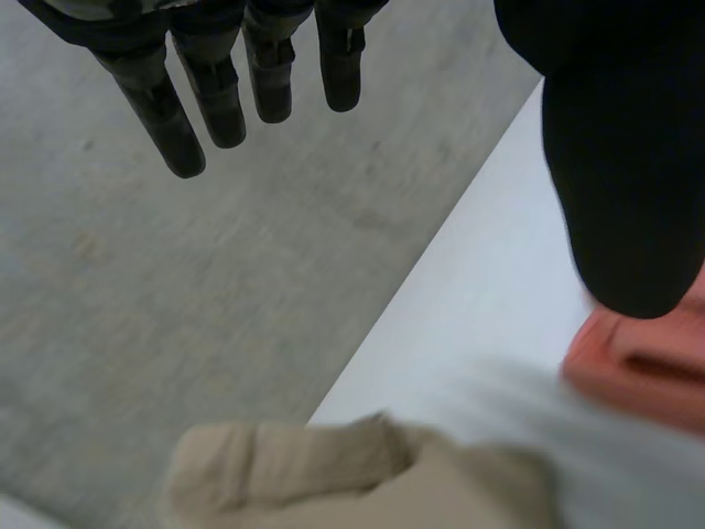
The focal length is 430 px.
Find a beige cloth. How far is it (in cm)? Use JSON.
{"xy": [372, 473], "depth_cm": 30.5}
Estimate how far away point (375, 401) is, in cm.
50.5
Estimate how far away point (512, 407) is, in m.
0.306
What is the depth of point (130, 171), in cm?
61.0
